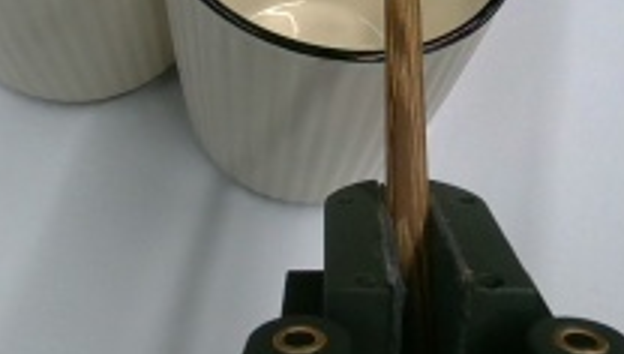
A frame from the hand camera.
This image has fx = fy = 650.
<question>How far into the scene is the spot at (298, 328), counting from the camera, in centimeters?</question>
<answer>About 7.3 centimeters.</answer>
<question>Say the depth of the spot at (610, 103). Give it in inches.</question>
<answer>Close to 10.1 inches.</answer>
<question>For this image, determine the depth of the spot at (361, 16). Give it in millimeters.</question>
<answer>It's 245 millimeters away.</answer>
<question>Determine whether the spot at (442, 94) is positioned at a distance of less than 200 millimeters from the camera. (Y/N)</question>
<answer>Y</answer>
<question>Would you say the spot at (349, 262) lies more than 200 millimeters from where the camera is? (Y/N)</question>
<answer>N</answer>
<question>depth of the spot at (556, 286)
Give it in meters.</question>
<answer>The spot at (556, 286) sits about 0.224 meters away.</answer>
